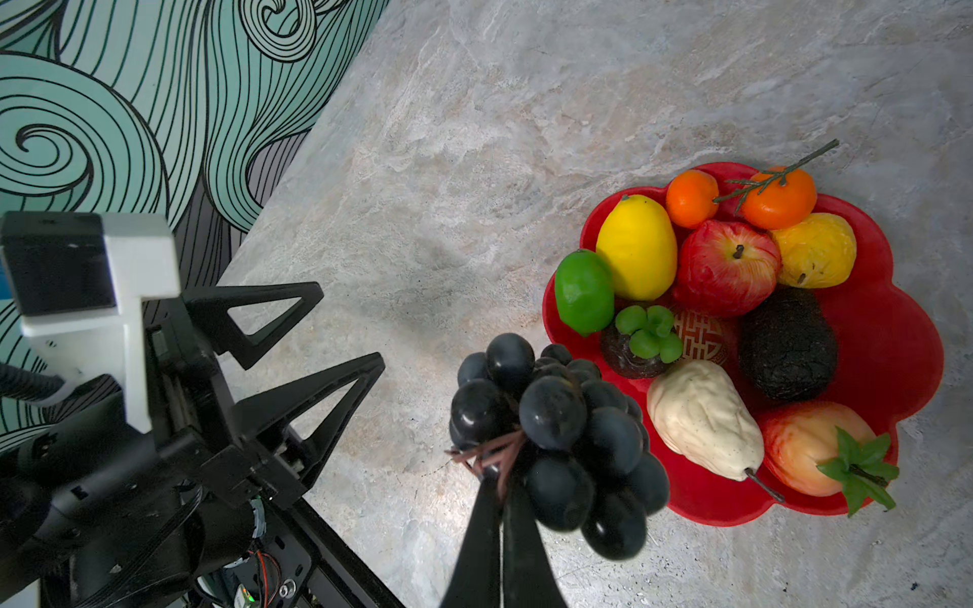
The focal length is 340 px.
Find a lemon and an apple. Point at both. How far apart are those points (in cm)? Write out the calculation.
Lemon: pixel (636, 237), depth ≈ 26.1 cm
Apple: pixel (727, 271), depth ≈ 24.6 cm
Gap across the image ≈ 6.5 cm
Depth gap = 26.1 - 24.6 = 1.5 cm
Total distance = √(gap across the image² + depth gap²) = √(6.5² + 1.5²) = 6.7 cm
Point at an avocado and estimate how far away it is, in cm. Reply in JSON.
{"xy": [788, 345], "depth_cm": 23.7}
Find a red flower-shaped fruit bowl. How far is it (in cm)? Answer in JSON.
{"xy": [890, 347], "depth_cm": 23.2}
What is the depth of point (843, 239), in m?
0.232
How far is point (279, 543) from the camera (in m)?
0.355
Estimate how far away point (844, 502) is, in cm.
21.3
